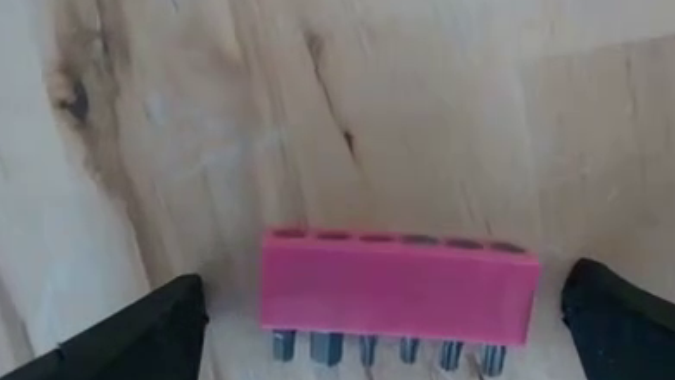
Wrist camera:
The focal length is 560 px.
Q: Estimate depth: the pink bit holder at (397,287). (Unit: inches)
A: 3.8 inches
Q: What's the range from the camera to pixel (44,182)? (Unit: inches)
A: 4.4 inches
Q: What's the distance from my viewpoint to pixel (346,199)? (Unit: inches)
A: 4.3 inches
